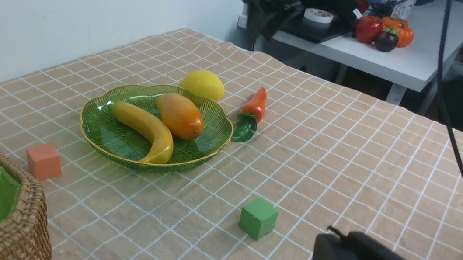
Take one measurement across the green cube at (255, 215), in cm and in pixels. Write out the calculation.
Physical span ~ 5.1 cm
Edge pixels: (245, 206), (271, 231)
Apparent span = sqrt((271 - 245)**2 + (231 - 206)**2) = 36 px
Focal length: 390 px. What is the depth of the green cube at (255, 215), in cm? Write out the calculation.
Distance from the camera = focal length * physical span / apparent span = 390 * 5.1 / 36 = 55.2 cm
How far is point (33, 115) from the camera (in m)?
0.711
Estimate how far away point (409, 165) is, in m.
0.723
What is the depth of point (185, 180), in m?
0.618
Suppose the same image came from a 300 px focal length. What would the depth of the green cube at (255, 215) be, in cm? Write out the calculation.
Distance from the camera = focal length * physical span / apparent span = 300 * 5.1 / 36 = 42.5 cm
